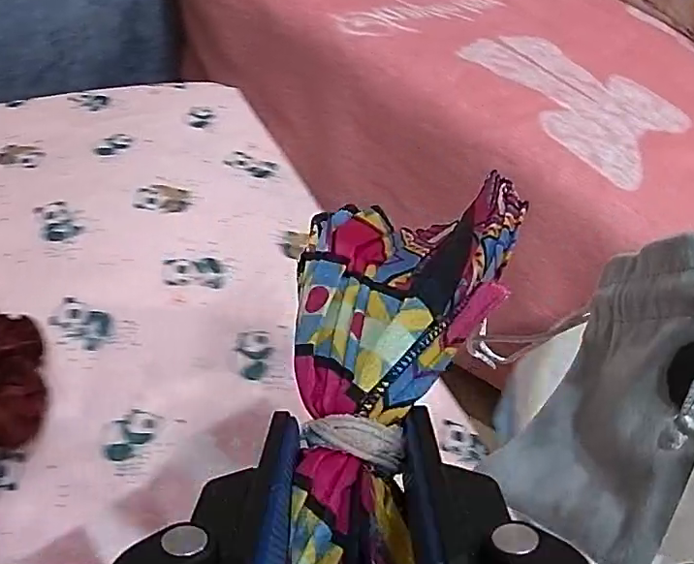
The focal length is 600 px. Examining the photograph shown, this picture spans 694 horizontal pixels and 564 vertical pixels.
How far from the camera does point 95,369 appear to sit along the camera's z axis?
0.28 meters

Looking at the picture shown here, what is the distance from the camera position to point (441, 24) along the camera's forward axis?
0.59 m

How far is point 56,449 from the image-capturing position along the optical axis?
251mm

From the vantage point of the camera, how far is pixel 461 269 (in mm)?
138

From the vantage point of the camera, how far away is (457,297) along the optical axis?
13.4 cm

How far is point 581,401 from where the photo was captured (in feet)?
0.56

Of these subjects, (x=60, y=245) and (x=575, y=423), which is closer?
(x=575, y=423)

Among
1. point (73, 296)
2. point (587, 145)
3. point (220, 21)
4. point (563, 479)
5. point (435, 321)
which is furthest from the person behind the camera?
point (220, 21)

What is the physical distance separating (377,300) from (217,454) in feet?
0.58

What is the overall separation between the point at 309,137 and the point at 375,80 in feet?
0.38

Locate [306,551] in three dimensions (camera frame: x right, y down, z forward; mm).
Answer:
(-7, 47, 96)

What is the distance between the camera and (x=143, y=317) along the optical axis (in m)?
0.32

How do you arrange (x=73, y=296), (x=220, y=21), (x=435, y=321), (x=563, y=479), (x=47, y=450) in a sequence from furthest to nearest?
(x=220, y=21)
(x=73, y=296)
(x=47, y=450)
(x=563, y=479)
(x=435, y=321)

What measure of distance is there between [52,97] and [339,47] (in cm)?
26.5

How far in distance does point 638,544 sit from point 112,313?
0.28 meters

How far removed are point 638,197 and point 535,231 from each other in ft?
0.31

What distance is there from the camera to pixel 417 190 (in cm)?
54.3

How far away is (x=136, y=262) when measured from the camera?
33.9cm

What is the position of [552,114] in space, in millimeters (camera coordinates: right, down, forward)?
(184, -150, 501)

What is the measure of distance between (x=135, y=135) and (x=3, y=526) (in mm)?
298

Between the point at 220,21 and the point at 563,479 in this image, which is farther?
the point at 220,21

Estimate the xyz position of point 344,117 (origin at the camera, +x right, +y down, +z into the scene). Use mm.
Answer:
(-2, -159, 563)

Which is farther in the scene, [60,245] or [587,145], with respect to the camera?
[587,145]
